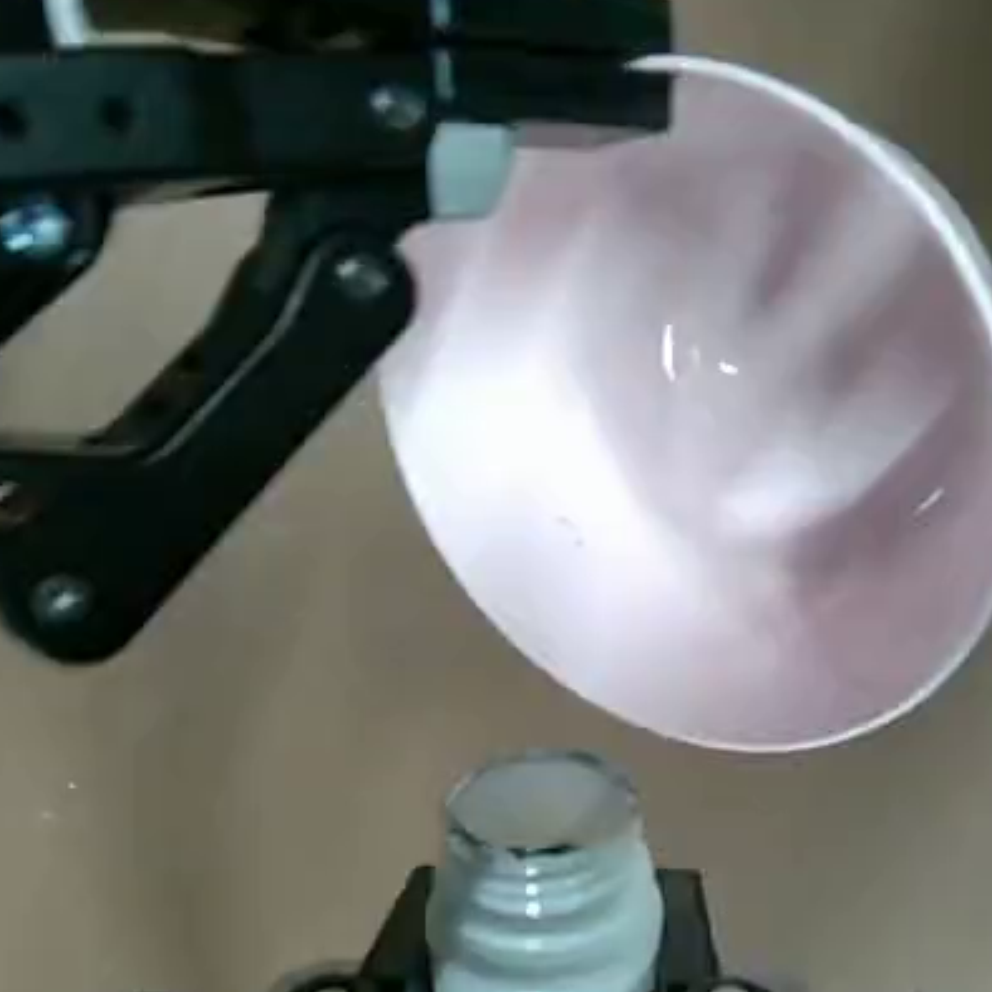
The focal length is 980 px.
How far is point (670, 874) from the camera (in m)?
0.145
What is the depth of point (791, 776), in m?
0.406
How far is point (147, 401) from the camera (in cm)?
11.6
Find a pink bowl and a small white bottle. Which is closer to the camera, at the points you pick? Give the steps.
Pink bowl: pixel (703, 404), depth ~ 21.0 cm
Small white bottle: pixel (547, 902), depth ~ 12.1 cm
Comparison: 12.1 < 21.0
Answer: small white bottle
